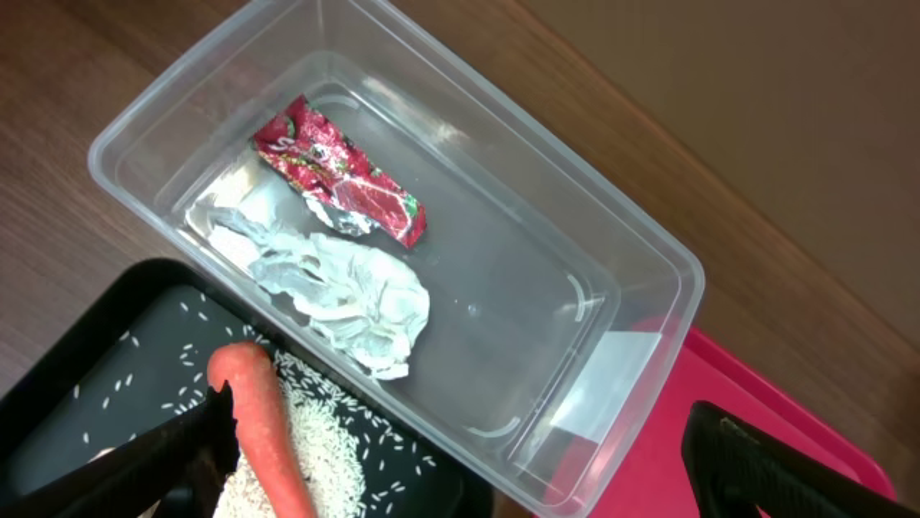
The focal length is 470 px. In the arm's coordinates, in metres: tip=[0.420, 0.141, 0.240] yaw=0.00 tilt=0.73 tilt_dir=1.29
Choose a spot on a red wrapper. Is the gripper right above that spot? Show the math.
Red wrapper: pixel (305, 146)
Where the gripper would land: (384, 394)
Gap right in the image ≈ -0.060 m
Gap up in the image ≈ 0.174 m
Image right, in the arm's axes = (cos(yaw), sin(yaw)) = (cos(0.00), sin(0.00)) = (1.000, 0.000)
Image up, in the arm's axes = (-sin(yaw), cos(yaw)) = (0.000, 1.000)
Move = gap right × image right + gap up × image up = -0.060 × (1.000, 0.000) + 0.174 × (0.000, 1.000) = (-0.060, 0.174) m
Goal = tip + move = (0.420, 0.141) + (-0.060, 0.174) = (0.360, 0.315) m
Length of the move = √((-0.060)² + 0.174²) = 0.184 m
Lined up (within 0.02 m)? 0.184 ≥ 0.02, so no
